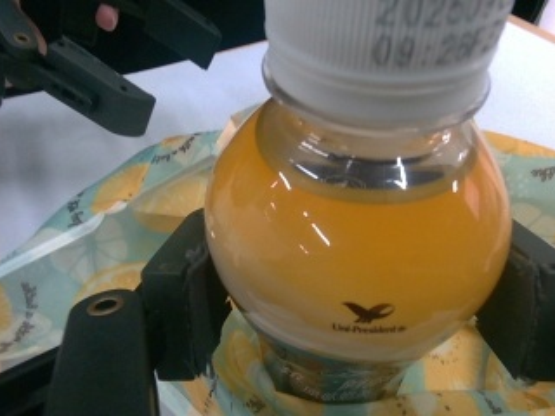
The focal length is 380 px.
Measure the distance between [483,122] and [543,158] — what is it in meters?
0.141

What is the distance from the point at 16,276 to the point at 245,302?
0.150 metres

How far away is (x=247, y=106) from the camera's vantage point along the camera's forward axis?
0.310 metres

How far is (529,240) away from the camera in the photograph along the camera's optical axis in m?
0.076

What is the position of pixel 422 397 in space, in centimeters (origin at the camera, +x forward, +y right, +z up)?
(11.4, 4.5, -5.9)

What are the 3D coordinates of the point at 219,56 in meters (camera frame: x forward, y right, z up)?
(0.369, -0.055, 0.146)

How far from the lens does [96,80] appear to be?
13.7cm

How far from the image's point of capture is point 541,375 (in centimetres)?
6.9

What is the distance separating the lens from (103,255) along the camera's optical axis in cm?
19.4

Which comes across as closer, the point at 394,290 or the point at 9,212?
the point at 394,290

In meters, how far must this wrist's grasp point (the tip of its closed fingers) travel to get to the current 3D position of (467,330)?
0.107

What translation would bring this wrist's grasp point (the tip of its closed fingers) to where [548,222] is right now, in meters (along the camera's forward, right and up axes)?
(0.040, 0.098, 0.000)

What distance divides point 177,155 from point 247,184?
0.155 m

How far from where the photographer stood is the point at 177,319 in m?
0.072

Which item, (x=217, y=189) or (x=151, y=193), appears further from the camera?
(x=151, y=193)

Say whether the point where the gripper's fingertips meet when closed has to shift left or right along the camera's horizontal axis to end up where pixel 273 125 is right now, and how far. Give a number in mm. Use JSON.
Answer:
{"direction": "left", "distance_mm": 20}

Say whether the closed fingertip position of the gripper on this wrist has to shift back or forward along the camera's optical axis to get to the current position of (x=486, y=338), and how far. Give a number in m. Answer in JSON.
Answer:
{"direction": "back", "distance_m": 0.027}

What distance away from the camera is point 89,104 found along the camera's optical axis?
14.1cm

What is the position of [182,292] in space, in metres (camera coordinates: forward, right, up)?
(0.071, -0.017, -0.015)

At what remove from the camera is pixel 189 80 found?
0.341 m

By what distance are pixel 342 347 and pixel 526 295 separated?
38 mm

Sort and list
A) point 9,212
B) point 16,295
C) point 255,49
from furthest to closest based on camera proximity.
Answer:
point 255,49 > point 9,212 > point 16,295

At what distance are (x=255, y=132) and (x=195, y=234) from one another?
0.027 metres

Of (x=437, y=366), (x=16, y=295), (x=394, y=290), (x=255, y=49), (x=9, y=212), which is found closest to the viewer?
(x=394, y=290)

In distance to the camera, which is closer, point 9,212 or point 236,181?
point 236,181

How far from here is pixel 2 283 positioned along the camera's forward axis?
0.172 m

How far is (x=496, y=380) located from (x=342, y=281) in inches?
5.21
